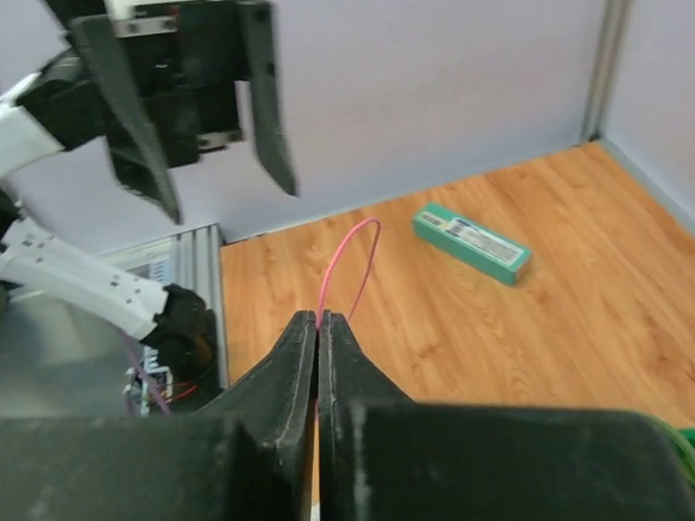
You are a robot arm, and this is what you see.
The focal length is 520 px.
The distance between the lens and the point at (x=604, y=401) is 63.3cm.
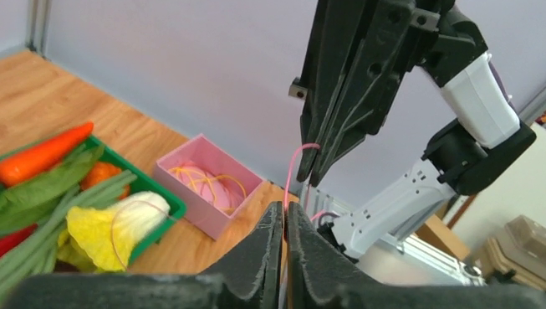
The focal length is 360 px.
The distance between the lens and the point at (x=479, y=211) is 228.1cm.
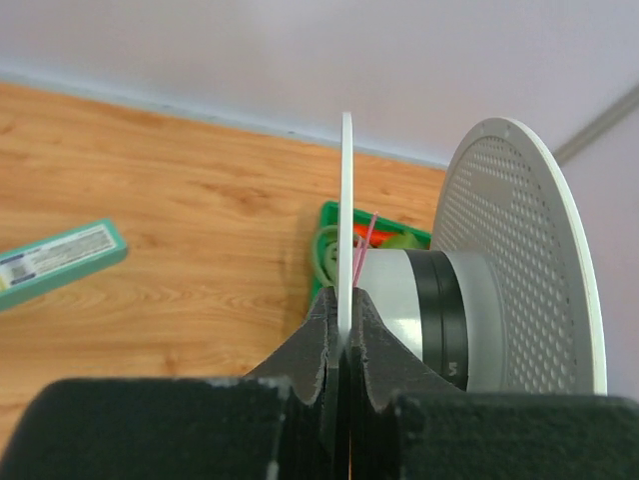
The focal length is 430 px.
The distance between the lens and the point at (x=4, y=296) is 49.2cm.
